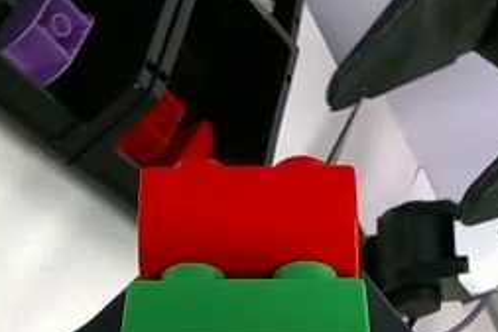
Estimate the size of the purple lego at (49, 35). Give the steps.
Physical size ≈ 4.4 cm
Edges: (19, 4), (73, 59)
Size in pixels = √((73 − 19)² + (59 − 4)²) = 77 px
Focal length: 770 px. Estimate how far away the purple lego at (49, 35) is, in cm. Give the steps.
Depth = focal length × physical size / size in pixels = 770 × 4.4 / 77 = 44.0 cm
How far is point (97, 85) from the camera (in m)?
0.46
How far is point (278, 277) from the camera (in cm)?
10.4
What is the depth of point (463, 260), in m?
0.59
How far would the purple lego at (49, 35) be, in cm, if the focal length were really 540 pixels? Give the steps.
Depth = focal length × physical size / size in pixels = 540 × 4.4 / 77 = 30.9 cm
